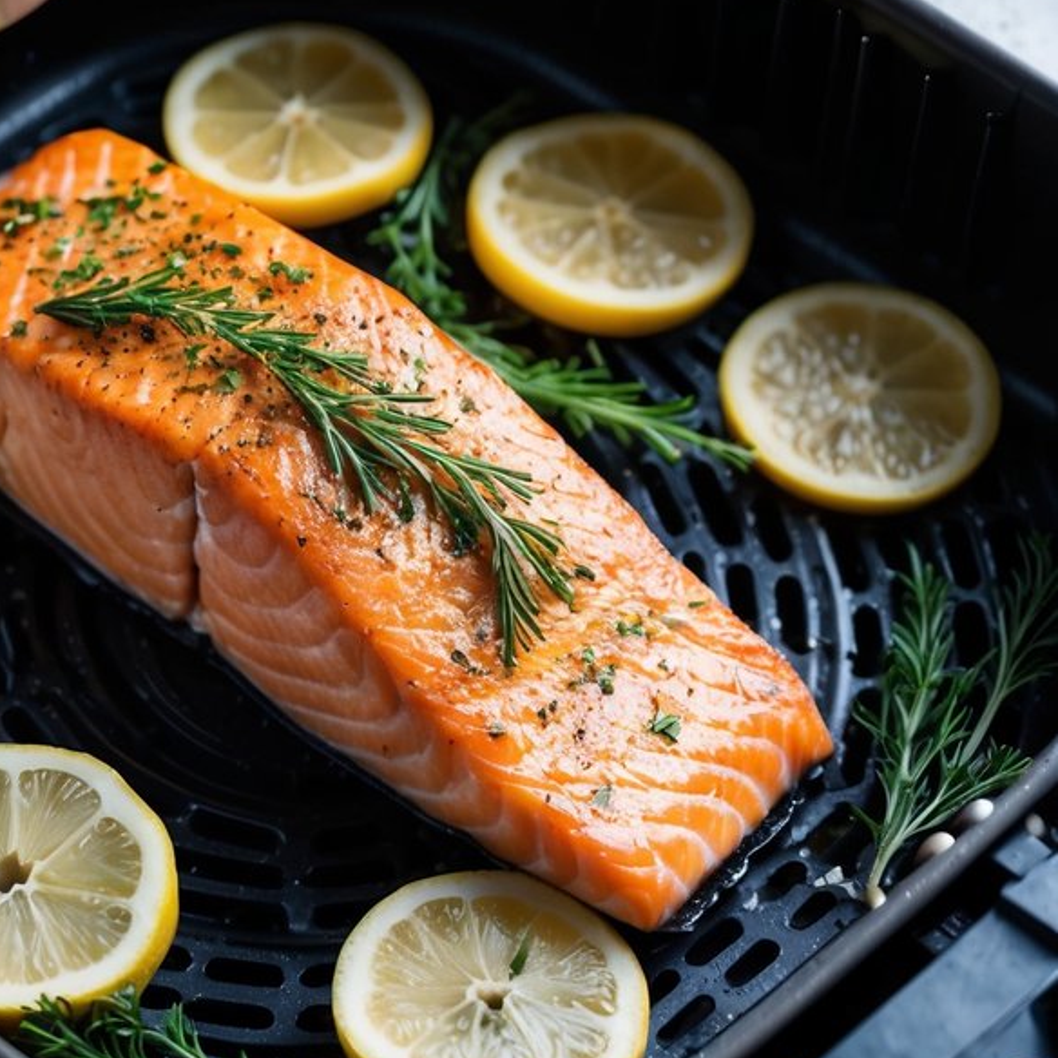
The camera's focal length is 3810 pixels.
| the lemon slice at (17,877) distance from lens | 67.8 centimeters |
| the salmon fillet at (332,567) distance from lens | 70.9 centimeters |
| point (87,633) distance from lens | 73.9 centimeters |
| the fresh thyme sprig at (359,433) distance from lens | 71.9 centimeters |
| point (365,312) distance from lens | 74.5 centimeters |
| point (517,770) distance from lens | 68.2 centimeters |
